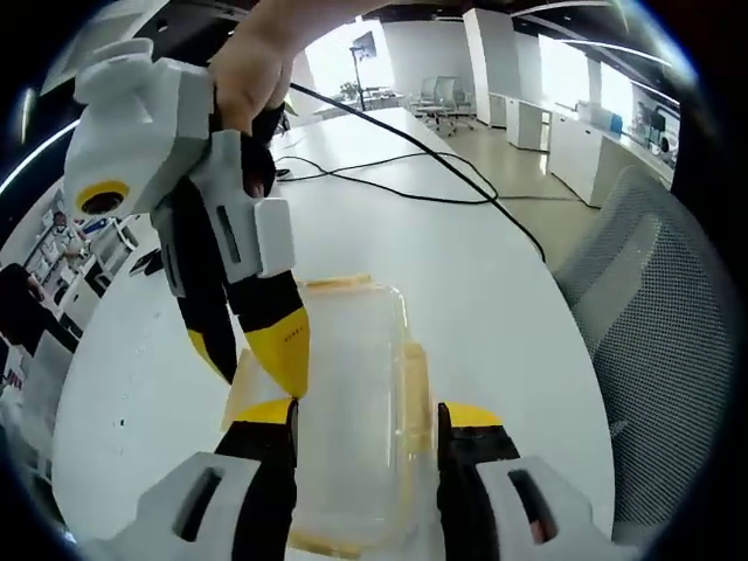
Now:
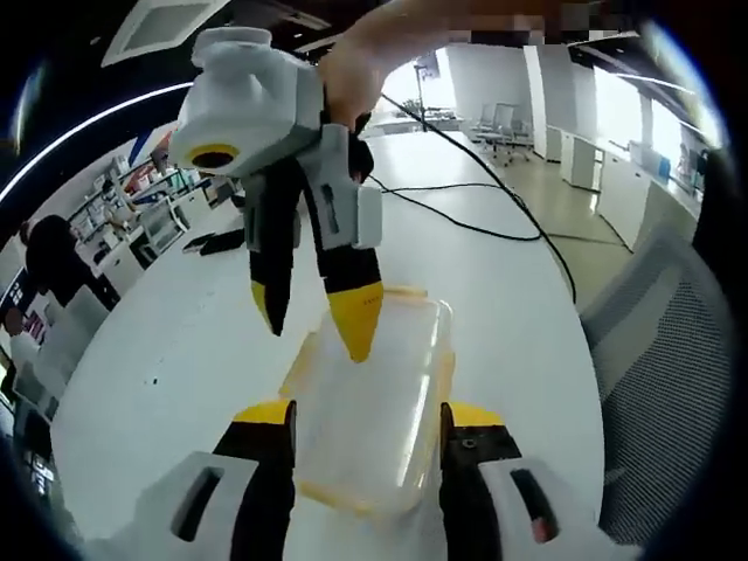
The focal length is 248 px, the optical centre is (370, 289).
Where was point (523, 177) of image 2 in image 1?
[468, 145]
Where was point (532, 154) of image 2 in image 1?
[476, 123]
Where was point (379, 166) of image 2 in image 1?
[316, 152]
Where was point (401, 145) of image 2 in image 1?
[338, 129]
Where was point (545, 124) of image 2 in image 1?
[487, 92]
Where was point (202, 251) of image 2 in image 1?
[147, 271]
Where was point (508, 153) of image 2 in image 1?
[451, 124]
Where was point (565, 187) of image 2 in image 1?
[512, 151]
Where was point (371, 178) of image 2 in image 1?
[308, 164]
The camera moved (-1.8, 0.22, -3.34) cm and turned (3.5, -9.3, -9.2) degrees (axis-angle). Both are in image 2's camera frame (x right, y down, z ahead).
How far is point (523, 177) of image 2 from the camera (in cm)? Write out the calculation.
Match in image 1: (468, 145)
Lens distortion: too large to triangulate
Estimated depth ≈ 272.4 cm
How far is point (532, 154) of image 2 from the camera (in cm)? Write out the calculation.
Match in image 1: (476, 123)
Lens distortion: too large to triangulate
Estimated depth ≈ 359.5 cm
